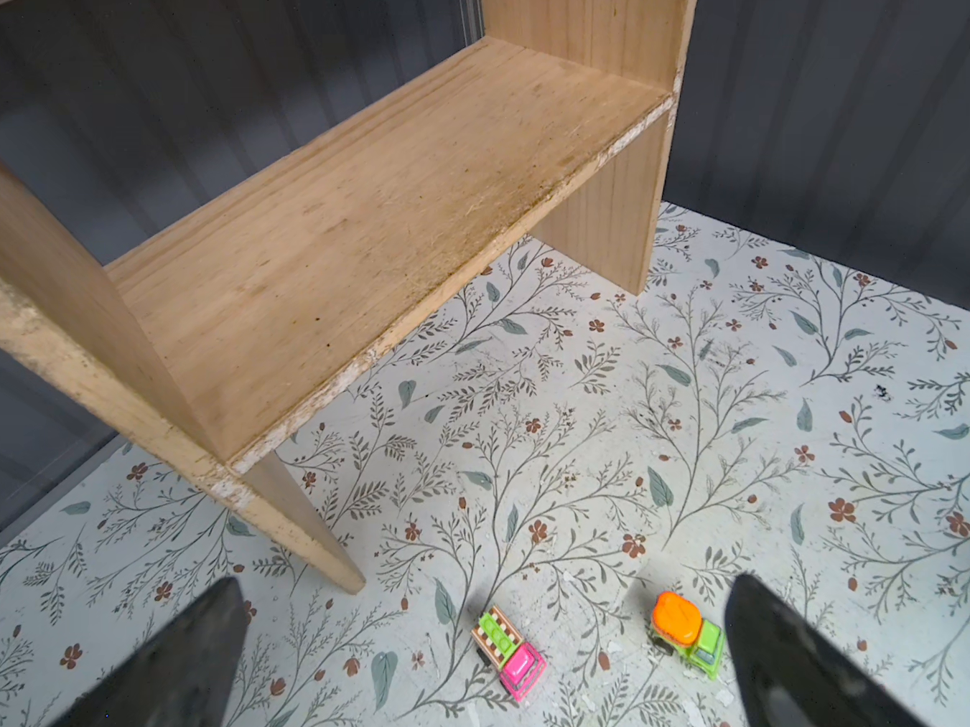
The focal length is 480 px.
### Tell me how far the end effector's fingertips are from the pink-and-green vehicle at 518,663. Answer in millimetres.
Distance is 280 mm.

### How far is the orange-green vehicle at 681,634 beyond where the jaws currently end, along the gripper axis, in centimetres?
I'd say 13.6 cm.

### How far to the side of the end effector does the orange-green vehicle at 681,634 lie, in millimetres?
About 132 mm to the right.

